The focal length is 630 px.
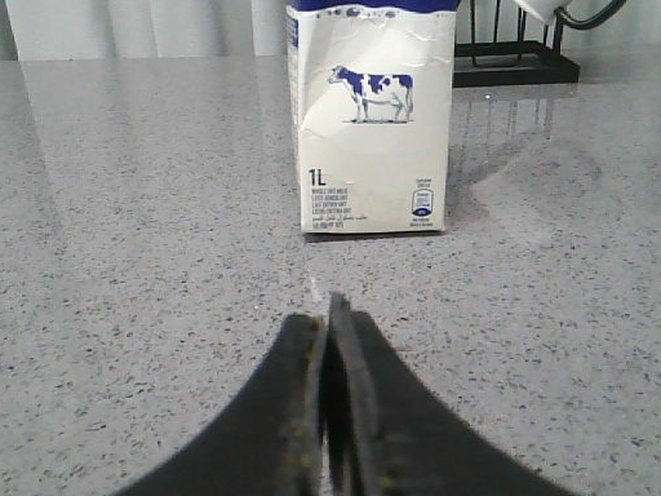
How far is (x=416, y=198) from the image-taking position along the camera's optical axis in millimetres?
312

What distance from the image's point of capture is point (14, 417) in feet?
0.727

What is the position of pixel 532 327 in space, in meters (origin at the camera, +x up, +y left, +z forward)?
(-0.031, -0.080, 0.257)

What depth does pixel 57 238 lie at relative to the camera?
0.337 metres

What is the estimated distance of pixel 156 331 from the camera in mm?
262

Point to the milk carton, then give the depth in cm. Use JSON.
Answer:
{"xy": [373, 83], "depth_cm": 28.4}

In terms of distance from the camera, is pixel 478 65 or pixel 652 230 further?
pixel 478 65

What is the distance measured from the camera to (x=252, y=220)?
1.149 ft

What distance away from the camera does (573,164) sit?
1.332 feet

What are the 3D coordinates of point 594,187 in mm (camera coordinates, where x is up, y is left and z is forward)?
(35, -154, 373)

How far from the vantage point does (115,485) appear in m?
0.195

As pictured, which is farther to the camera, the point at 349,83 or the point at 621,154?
the point at 621,154

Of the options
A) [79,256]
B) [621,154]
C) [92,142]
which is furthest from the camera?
[92,142]

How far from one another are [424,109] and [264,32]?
478mm

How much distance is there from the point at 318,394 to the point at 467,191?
11.74 inches

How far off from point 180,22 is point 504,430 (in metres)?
0.639

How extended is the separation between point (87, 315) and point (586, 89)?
1.506 feet

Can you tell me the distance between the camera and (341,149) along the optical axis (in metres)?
0.298
